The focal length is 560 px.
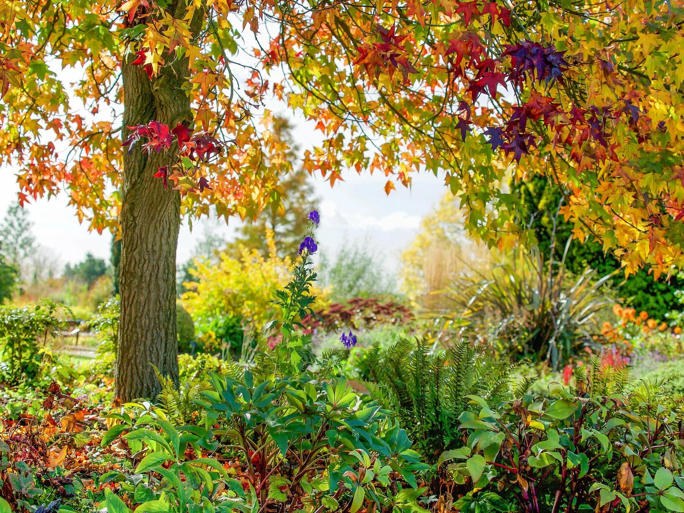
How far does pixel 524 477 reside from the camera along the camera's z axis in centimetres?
172

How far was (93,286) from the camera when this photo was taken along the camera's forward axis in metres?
21.1

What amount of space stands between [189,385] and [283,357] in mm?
525

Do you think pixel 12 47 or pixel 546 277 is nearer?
pixel 12 47

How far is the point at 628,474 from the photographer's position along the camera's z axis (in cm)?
148

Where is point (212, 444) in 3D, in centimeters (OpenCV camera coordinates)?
(-34, 49, 146)

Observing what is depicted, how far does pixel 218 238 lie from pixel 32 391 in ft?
58.3

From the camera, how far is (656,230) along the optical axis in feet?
7.38

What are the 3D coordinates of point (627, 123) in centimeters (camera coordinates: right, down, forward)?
(133, -62, 258)

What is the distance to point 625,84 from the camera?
2.48 metres

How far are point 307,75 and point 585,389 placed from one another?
9.06 ft

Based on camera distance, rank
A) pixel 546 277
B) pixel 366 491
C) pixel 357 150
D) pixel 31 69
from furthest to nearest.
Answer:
pixel 546 277, pixel 357 150, pixel 31 69, pixel 366 491

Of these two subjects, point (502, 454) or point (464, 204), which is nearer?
point (502, 454)

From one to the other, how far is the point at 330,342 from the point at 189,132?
460 cm

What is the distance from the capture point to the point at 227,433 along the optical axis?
5.15 feet

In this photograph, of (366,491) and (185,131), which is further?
(185,131)

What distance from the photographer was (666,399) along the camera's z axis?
217 centimetres

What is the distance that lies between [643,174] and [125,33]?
7.29 feet

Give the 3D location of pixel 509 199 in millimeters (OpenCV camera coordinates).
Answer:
(789, -268, 2634)

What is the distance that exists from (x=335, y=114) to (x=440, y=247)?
7.36 metres

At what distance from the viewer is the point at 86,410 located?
10.0 ft

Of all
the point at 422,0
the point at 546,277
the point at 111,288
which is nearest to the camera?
the point at 422,0

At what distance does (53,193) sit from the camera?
4249 millimetres
